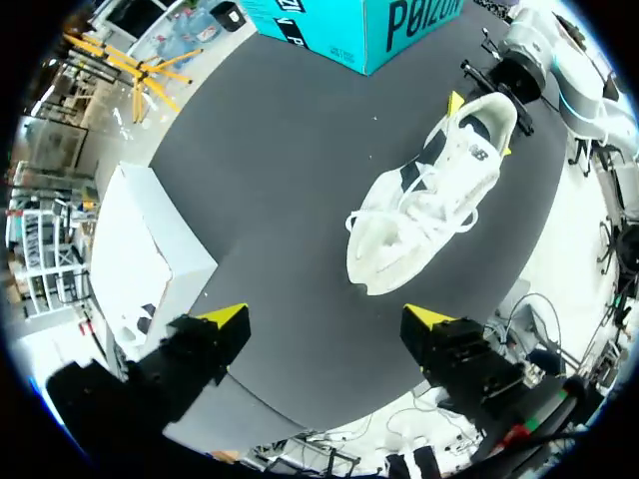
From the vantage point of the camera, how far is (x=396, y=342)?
27.4 centimetres

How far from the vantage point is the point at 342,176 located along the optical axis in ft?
0.901

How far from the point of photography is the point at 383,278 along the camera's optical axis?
0.216m

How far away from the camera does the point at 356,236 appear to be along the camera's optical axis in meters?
0.232

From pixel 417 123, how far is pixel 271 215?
0.254 metres

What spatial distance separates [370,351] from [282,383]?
0.176m

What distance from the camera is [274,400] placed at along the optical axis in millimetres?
314

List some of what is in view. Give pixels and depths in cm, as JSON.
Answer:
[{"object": "shoe", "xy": [429, 200], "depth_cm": 18.1}]

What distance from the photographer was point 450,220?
0.168 m

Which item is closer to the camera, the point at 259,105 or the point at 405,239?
the point at 405,239

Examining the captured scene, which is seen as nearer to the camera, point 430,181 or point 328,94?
point 430,181

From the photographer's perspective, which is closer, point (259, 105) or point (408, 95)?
point (408, 95)

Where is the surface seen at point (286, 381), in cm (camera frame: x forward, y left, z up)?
(30.6, 6.6, -26.2)

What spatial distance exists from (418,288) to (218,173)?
0.355m

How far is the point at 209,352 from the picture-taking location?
6.2 cm

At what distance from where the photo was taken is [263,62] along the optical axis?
28.4 cm

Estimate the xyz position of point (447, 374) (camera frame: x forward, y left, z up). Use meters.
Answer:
(0.052, -0.044, -0.050)

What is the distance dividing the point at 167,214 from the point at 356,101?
0.353 metres
